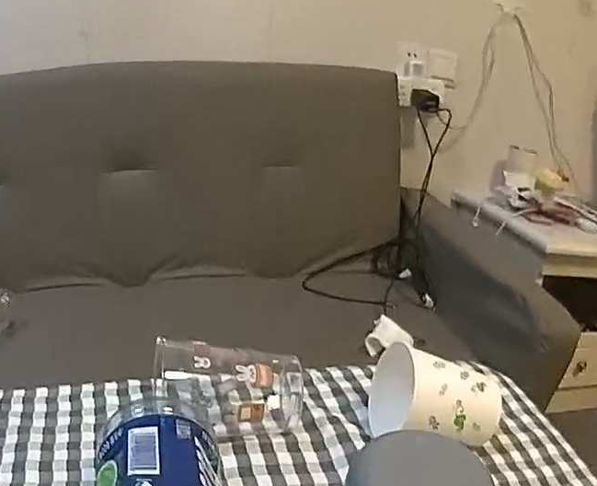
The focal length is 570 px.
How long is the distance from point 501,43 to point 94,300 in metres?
1.19

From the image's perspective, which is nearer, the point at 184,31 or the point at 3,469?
the point at 3,469

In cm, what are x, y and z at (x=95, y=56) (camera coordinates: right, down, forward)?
(-40.1, -41.8, 111.7)

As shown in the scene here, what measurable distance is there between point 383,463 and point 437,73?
4.212ft

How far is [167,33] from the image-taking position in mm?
1150

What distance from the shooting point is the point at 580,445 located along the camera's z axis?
124.1cm

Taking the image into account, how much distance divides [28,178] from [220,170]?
38.3cm

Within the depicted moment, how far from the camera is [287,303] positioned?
1.07 meters

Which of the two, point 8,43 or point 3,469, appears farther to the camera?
point 8,43

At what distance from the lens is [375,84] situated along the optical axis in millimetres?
1222

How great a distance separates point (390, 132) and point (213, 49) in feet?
1.36

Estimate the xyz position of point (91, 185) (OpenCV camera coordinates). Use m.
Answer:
(-0.399, -0.126, 1.072)

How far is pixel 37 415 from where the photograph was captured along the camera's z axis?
0.38 meters

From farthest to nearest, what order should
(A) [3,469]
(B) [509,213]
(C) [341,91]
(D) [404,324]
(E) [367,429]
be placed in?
1. (B) [509,213]
2. (C) [341,91]
3. (D) [404,324]
4. (E) [367,429]
5. (A) [3,469]

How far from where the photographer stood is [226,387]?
0.35m

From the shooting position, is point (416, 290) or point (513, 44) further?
point (513, 44)

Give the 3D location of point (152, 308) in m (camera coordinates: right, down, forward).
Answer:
(-0.265, 0.117, 1.002)

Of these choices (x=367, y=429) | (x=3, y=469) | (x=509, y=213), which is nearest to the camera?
(x=3, y=469)

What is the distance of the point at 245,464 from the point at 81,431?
122 millimetres

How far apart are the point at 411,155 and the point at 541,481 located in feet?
3.50

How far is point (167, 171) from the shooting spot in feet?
3.65

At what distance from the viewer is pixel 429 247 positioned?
3.852 ft

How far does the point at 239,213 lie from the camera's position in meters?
1.16
